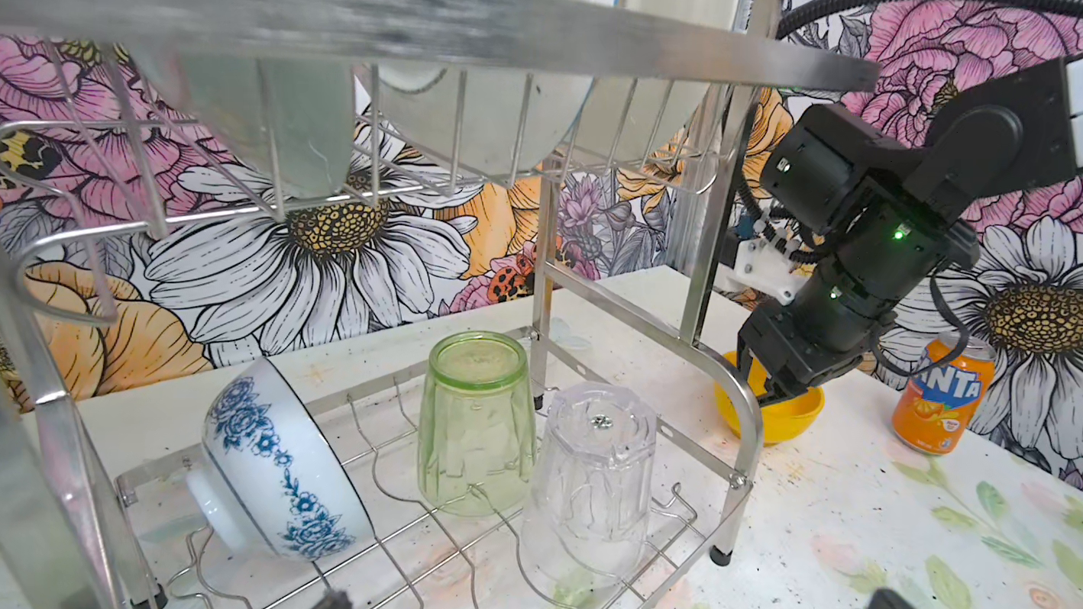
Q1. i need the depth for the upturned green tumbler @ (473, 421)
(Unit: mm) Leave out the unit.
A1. 313

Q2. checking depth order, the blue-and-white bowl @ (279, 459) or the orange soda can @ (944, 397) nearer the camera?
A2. blue-and-white bowl

